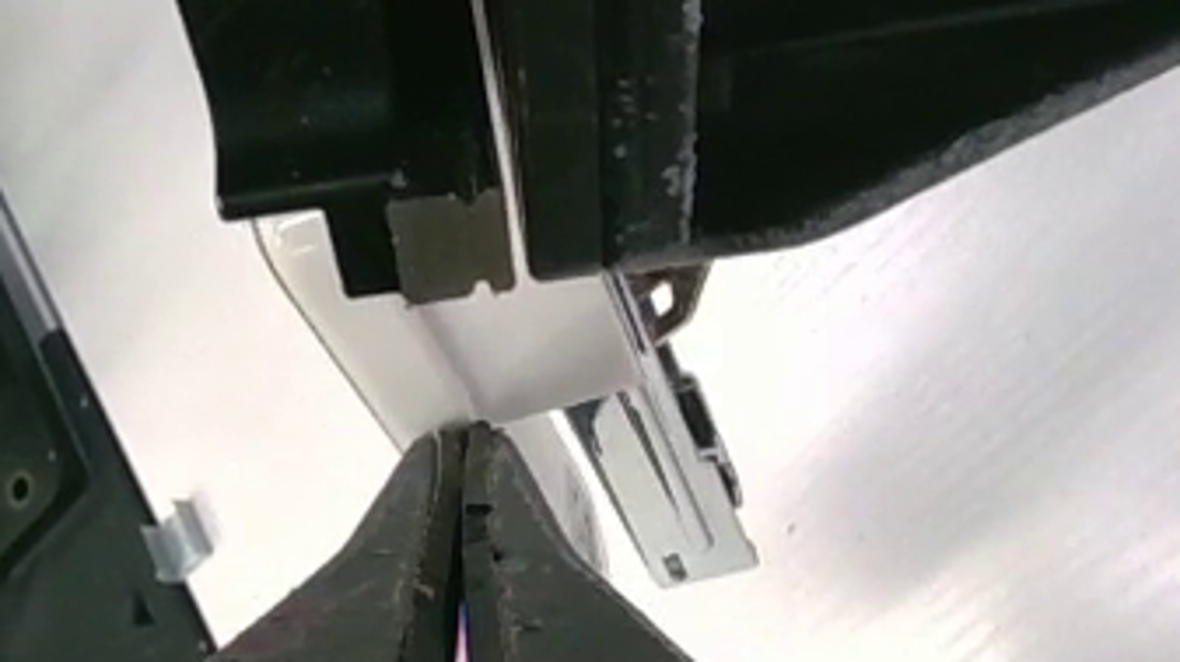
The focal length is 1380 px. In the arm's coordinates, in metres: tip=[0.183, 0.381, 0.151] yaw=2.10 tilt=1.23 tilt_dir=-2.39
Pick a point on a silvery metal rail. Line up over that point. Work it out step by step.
Silvery metal rail: pixel (667, 467)
Where the gripper would land: (837, 562)
Error right in the image ≈ 0.017 m (measured parallel to the ground, though from here the point appears left of the landing spot)
Error up in the image ≈ 0.000 m
Image right, in the arm's axes = (cos(yaw), sin(yaw)) = (cos(2.10), sin(2.10)) = (-0.505, 0.863)
Image up, in the arm's axes = (-sin(yaw), cos(yaw)) = (-0.863, -0.505)
Move = error right × image right + error up × image up = 0.017 × (-0.505, 0.863) + 0.000 × (-0.863, -0.505) = (-0.009, 0.015) m
Goal = tip + move = (0.183, 0.381) + (-0.009, 0.015) = (0.174, 0.396) m
Distance to move = √((-0.009)² + 0.015²) = 0.017 m
Lined up before the move (within 0.02 m)? 0.017 < 0.02, so yes
